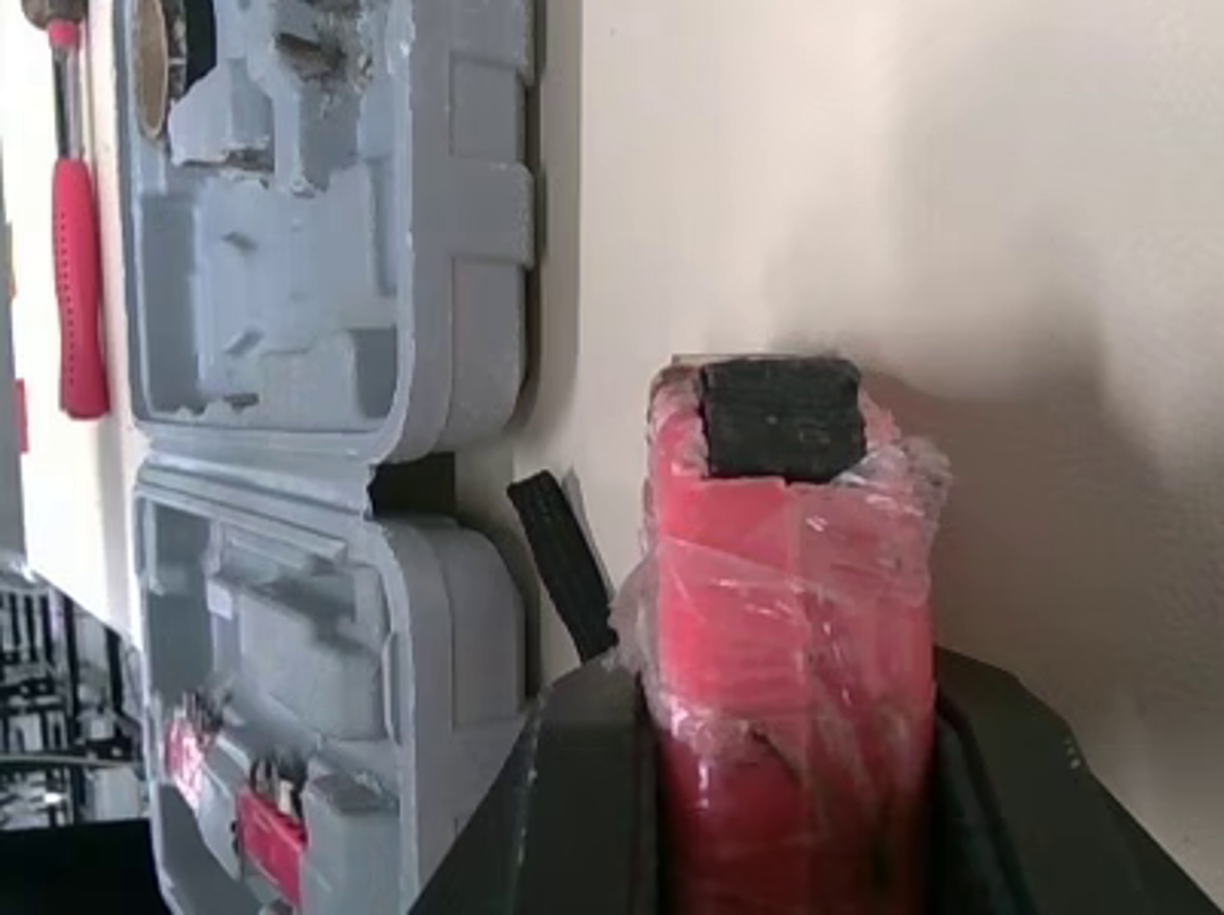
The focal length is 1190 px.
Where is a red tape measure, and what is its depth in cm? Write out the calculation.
Position in the image: (785, 754)
Edges: (660, 736), (928, 751)
Size in the image = √((928 − 660)² + (751 − 736)²) = 268 px
Physical size ≈ 1.7 cm
Distance = focal length × physical size / size in the image = 1190 × 1.7 / 268 = 7.5 cm
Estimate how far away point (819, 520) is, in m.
0.077
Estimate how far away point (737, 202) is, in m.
0.126
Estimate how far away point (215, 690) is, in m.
0.326
